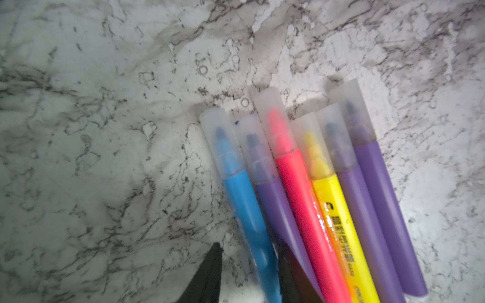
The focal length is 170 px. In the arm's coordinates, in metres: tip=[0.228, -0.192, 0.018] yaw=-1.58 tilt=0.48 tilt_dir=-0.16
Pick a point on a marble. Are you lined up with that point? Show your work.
Marble: at (117, 211)
Where the gripper would land: (248, 250)
Offset right in the image ≈ -0.076 m
Offset up in the image ≈ 0.020 m
Image right, in the arm's axes = (cos(yaw), sin(yaw)) = (cos(-1.58), sin(-1.58)) = (-0.009, -1.000)
Image up, in the arm's axes = (-sin(yaw), cos(yaw)) = (1.000, -0.009)
Move = offset right × image right + offset up × image up = -0.076 × (-0.009, -1.000) + 0.020 × (1.000, -0.009) = (0.021, 0.076) m
Target = tip + move = (0.228, -0.192) + (0.021, 0.076) = (0.249, -0.116) m
Distance to move = √(0.021² + 0.076²) = 0.079 m
Lined up (within 0.02 m)? 0.079 ≥ 0.02, so no
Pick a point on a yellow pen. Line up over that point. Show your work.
Yellow pen: at (327, 187)
Where the gripper would land: (248, 250)
Offset right in the image ≈ 0.047 m
Offset up in the image ≈ 0.032 m
Image right, in the arm's axes = (cos(yaw), sin(yaw)) = (cos(-1.58), sin(-1.58)) = (-0.009, -1.000)
Image up, in the arm's axes = (-sin(yaw), cos(yaw)) = (1.000, -0.009)
Move = offset right × image right + offset up × image up = 0.047 × (-0.009, -1.000) + 0.032 × (1.000, -0.009) = (0.032, -0.047) m
Target = tip + move = (0.228, -0.192) + (0.032, -0.047) = (0.260, -0.239) m
Distance to move = √(0.032² + (-0.047)²) = 0.057 m
Lined up before moving (within 0.02 m)? 0.057 ≥ 0.02, so no
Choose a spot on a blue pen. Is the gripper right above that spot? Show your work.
Blue pen: at (238, 179)
Where the gripper would land: (248, 250)
Offset right in the image ≈ -0.004 m
Offset up in the image ≈ 0.038 m
Image right, in the arm's axes = (cos(yaw), sin(yaw)) = (cos(-1.58), sin(-1.58)) = (-0.009, -1.000)
Image up, in the arm's axes = (-sin(yaw), cos(yaw)) = (1.000, -0.009)
Move = offset right × image right + offset up × image up = -0.004 × (-0.009, -1.000) + 0.038 × (1.000, -0.009) = (0.038, 0.004) m
Target = tip + move = (0.228, -0.192) + (0.038, 0.004) = (0.266, -0.188) m
Distance to move = √(0.038² + 0.004²) = 0.038 m
Lined up (within 0.02 m)? 0.038 ≥ 0.02, so no
